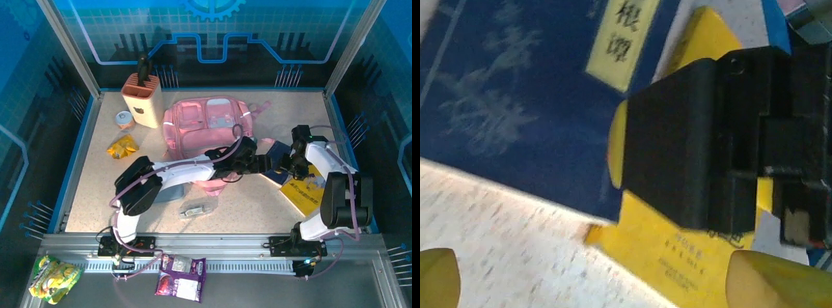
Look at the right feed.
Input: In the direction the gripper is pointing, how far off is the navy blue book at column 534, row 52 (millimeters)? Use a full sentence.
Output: The approach-axis offset between the TCP and the navy blue book at column 534, row 52 is 138 millimeters.
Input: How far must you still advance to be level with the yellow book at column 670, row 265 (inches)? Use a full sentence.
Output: The fingertips would come level with the yellow book at column 670, row 265 after a forward move of 5.1 inches.
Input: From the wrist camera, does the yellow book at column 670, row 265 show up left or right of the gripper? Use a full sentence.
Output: The yellow book at column 670, row 265 is positioned to the gripper's right.
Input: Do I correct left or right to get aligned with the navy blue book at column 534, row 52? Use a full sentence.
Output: The lateral correction needed for the navy blue book at column 534, row 52 is to the left.
